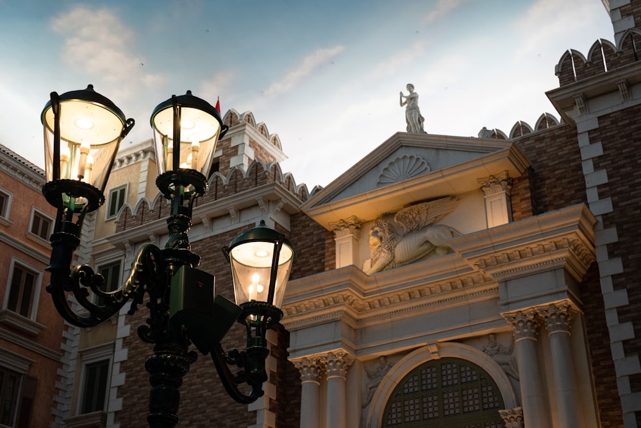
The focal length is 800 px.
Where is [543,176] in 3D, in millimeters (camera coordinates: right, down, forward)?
(4091, -695, 14750)

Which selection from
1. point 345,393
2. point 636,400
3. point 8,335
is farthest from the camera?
point 8,335

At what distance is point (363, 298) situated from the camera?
14922mm

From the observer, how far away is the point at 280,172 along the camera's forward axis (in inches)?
708

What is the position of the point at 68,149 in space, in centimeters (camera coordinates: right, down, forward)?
(-193, -50, 614)

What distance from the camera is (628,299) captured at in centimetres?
1221

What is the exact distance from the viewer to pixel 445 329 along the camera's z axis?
14117 millimetres

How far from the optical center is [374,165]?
16.2 m

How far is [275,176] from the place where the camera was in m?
17.7

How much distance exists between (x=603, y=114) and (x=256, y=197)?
7.21 m

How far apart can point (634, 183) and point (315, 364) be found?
6.37m

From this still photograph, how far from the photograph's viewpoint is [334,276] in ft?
48.0

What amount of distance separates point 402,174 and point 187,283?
1028 cm

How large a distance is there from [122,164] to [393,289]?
12.2 m

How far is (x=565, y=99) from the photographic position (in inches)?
563

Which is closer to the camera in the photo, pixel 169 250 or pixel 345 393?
pixel 169 250

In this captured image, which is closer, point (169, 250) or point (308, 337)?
point (169, 250)

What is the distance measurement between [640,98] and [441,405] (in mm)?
6251

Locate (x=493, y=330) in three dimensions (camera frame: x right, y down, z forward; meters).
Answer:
(2.97, 2.00, 13.76)

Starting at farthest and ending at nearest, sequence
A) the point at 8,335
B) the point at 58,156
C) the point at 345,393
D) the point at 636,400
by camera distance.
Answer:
the point at 8,335 → the point at 345,393 → the point at 636,400 → the point at 58,156

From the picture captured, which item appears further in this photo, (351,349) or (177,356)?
(351,349)

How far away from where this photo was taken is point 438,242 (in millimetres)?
14789

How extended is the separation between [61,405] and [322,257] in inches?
316
